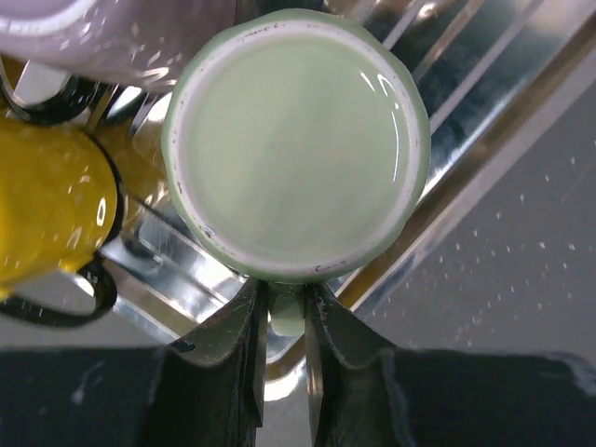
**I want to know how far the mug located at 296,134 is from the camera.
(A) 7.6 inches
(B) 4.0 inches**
(B)

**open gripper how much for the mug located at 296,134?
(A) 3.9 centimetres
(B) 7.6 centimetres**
(B)

